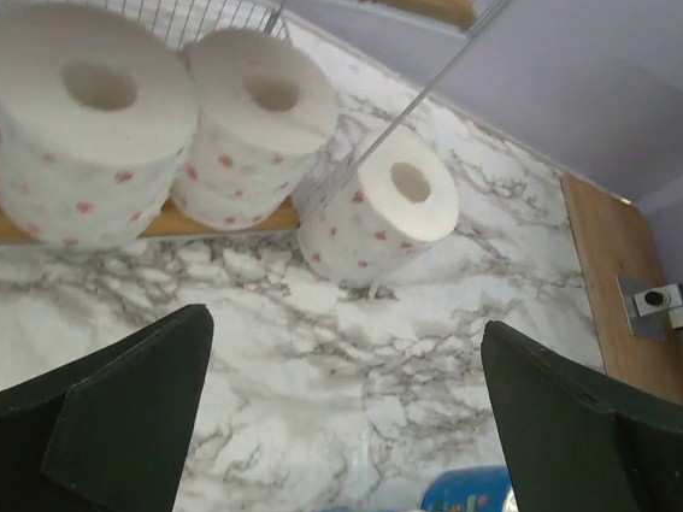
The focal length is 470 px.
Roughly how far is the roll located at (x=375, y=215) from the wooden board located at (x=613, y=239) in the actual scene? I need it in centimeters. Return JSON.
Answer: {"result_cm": 59.0}
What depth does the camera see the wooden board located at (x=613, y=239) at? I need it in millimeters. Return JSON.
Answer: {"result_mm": 790}
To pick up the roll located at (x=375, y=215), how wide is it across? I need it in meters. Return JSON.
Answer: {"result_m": 0.101}
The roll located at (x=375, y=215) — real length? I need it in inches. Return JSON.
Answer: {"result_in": 6.0}
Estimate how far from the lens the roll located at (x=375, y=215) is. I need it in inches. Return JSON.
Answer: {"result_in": 14.6}
